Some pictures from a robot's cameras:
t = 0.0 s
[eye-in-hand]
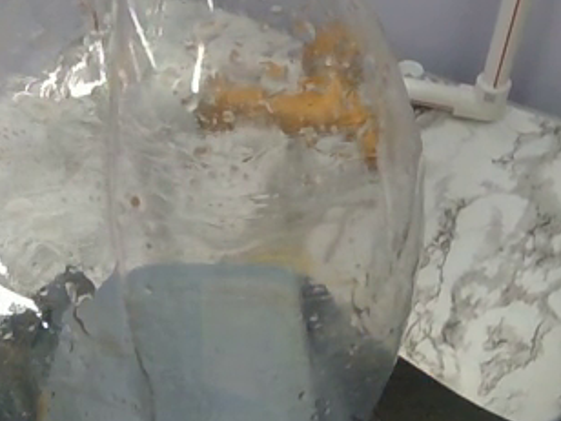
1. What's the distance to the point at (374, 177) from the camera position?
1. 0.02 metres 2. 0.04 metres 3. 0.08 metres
3
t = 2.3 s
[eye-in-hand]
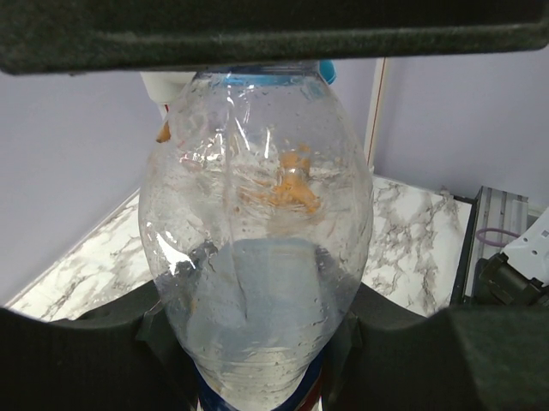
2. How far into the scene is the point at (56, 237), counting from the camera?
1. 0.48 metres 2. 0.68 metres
2
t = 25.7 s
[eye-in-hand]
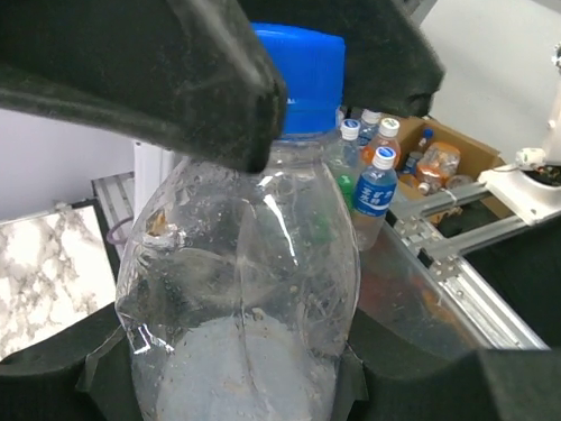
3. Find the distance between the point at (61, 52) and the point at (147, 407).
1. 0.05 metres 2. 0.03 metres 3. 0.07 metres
3
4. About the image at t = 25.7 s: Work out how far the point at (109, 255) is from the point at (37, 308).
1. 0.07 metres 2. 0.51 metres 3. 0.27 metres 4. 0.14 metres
4
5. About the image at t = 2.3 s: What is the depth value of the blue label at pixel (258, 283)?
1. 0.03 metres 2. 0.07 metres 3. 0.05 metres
2
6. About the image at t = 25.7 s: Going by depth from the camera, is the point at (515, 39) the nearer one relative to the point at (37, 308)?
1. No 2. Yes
1
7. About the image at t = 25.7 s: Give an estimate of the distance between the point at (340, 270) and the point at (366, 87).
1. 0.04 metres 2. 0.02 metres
1
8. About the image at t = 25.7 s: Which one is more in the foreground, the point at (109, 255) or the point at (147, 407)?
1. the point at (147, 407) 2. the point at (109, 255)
1
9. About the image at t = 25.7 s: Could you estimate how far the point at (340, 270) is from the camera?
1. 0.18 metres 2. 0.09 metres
2
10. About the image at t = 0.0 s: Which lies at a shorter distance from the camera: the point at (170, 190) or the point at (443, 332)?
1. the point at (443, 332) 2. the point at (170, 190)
2
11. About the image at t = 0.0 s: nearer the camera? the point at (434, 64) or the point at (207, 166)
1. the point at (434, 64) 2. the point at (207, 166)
2
